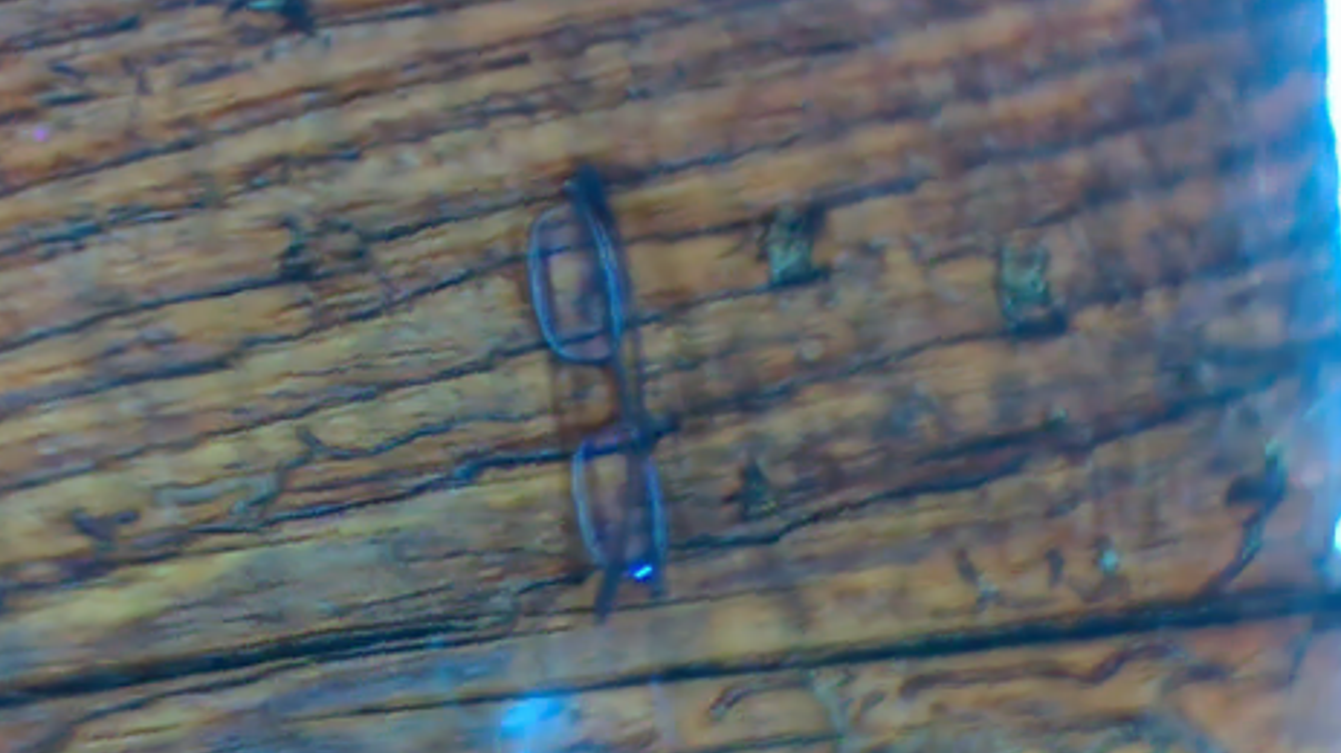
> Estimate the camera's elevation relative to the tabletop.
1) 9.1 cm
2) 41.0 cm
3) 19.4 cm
2
